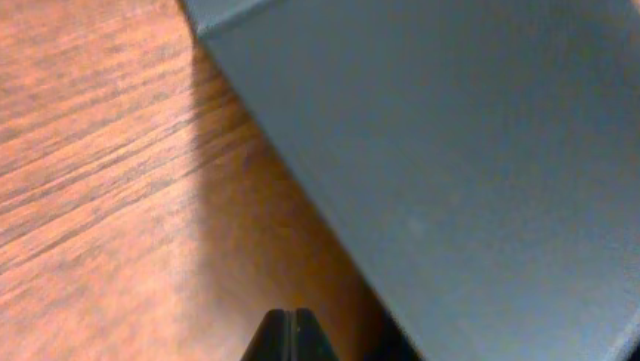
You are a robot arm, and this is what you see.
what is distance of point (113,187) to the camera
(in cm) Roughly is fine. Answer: Estimated at 14 cm.
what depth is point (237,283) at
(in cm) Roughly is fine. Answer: 18 cm or so.
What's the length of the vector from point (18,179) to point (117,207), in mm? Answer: My estimate is 29 mm.
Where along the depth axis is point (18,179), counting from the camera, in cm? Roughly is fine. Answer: The camera is 13 cm from point (18,179).
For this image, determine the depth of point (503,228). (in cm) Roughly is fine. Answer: About 18 cm.
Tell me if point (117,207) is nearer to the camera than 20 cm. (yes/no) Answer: yes
